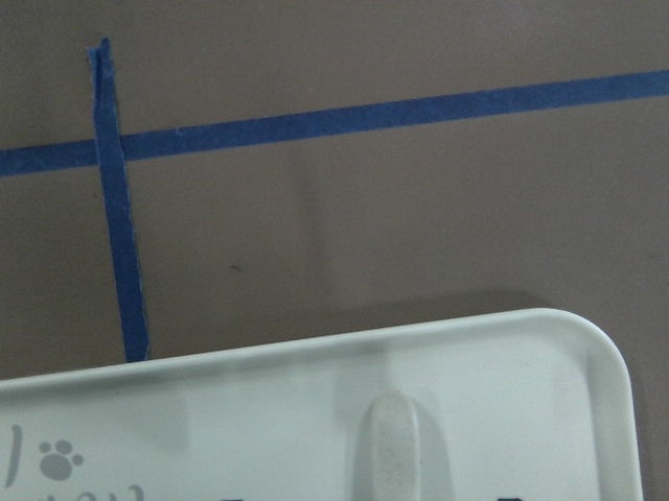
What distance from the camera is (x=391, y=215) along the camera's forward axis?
7.33 inches

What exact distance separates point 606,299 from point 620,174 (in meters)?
0.049

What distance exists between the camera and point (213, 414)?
18.4cm

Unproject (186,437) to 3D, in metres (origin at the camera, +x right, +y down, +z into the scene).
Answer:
(-0.056, 0.070, 0.184)

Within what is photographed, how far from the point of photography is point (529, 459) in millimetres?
188

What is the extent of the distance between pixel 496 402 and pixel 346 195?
0.322 ft

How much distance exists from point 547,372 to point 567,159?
0.083 m

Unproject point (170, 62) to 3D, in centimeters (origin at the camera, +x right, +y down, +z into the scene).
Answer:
(-6.1, -7.2, 18.2)

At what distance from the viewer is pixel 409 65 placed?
185 millimetres

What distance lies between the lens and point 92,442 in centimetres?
18.2

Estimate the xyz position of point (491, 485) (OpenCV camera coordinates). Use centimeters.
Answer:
(6.1, 9.0, 18.8)

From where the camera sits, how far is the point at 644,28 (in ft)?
0.617

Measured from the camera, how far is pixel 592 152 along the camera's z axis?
0.188 m

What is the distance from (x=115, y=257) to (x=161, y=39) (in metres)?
0.084

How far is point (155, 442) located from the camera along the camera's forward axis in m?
0.183

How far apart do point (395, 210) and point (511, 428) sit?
0.096 meters

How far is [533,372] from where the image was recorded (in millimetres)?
187
